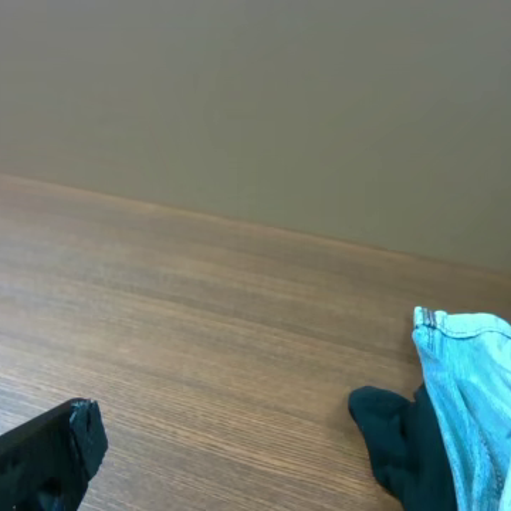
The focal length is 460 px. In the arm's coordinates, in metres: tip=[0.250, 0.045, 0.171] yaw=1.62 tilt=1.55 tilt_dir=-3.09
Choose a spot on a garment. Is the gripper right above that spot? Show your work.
Garment: at (396, 420)
Spot straight below the gripper: below the image
Gap right in the image ~ 0.074 m
Gap up in the image ~ 0.166 m
Image right, in the arm's axes = (cos(yaw), sin(yaw)) = (cos(1.62), sin(1.62)) = (-0.049, 0.999)
Image up, in the arm's axes = (-sin(yaw), cos(yaw)) = (-0.999, -0.049)
Move = gap right * image right + gap up * image up = 0.074 * (-0.049, 0.999) + 0.166 * (-0.999, -0.049) = (-0.169, 0.066) m
Target = tip + move = (0.250, 0.045) + (-0.169, 0.066) = (0.081, 0.111) m
Length of the move = sqrt((-0.169)**2 + 0.066**2) = 0.181 m
Lined up (within 0.02 m)? 0.181 >= 0.02, so no
